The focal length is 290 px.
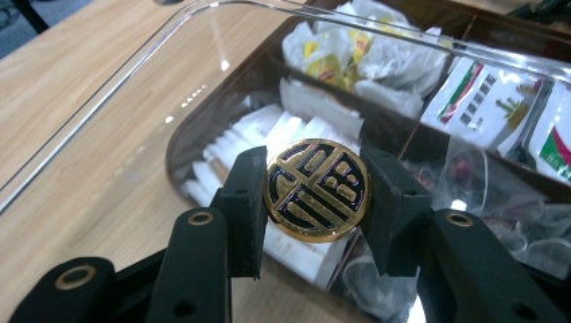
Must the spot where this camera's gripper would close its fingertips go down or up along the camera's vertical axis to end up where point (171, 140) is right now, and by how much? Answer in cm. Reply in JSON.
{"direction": "up", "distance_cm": 2.1}

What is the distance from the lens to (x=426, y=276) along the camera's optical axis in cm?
7.0

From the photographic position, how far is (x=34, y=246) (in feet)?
0.71

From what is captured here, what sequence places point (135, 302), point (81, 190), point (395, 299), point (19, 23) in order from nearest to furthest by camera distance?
point (135, 302) → point (395, 299) → point (81, 190) → point (19, 23)

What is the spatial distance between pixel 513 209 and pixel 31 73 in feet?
1.48

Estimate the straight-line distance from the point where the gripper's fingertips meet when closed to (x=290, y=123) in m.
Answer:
0.12

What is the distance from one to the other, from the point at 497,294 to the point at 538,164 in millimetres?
168

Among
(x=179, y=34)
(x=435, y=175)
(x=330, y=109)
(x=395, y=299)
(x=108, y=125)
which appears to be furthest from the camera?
(x=179, y=34)

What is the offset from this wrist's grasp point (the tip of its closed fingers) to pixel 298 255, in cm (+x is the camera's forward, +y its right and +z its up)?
(6.0, -0.2, -4.8)

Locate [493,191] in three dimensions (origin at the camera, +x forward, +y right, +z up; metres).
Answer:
(0.171, 0.123, -0.018)

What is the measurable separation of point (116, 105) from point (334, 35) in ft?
0.71

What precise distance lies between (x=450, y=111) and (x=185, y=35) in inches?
11.26

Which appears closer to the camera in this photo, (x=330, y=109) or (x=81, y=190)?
(x=330, y=109)

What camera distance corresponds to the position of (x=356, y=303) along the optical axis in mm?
142

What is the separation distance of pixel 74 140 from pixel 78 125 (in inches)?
0.64

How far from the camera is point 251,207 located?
0.07 metres

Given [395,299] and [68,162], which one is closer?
[395,299]

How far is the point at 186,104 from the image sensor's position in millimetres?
280

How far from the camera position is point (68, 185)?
0.24 m

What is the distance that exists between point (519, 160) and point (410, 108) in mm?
71

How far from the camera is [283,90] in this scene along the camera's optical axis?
221 mm

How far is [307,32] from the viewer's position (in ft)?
0.80

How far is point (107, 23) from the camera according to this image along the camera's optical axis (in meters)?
0.35

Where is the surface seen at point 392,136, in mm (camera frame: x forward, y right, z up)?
(198, 73, 17)

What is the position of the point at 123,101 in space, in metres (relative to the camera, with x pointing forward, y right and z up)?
(0.286, -0.160, 0.059)

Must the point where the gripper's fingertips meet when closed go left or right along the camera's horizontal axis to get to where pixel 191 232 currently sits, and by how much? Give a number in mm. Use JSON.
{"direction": "left", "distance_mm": 31}
